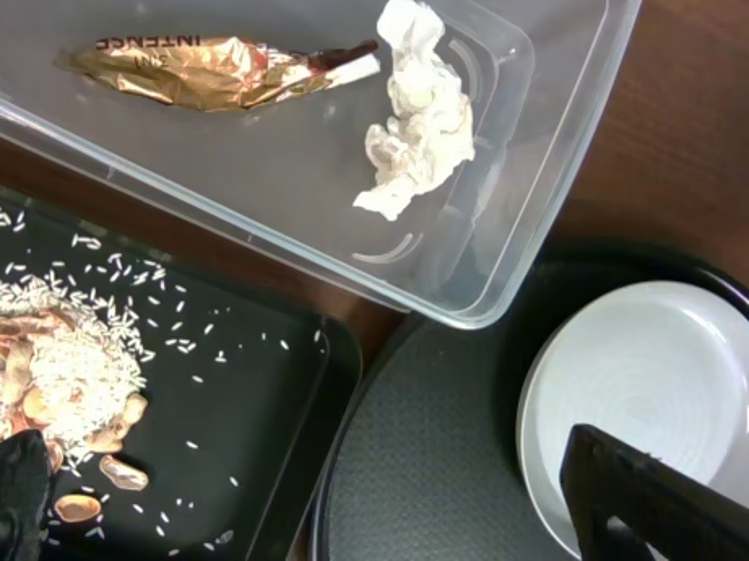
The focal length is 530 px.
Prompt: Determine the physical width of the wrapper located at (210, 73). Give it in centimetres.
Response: approximately 3.6 cm

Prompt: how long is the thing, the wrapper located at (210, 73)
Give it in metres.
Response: approximately 0.155 m

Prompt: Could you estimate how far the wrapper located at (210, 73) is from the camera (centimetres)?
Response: approximately 27.8 cm

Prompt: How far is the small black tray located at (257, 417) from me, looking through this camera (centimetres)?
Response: approximately 31.1 cm

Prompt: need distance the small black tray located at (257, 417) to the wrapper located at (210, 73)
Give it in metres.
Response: approximately 0.194 m

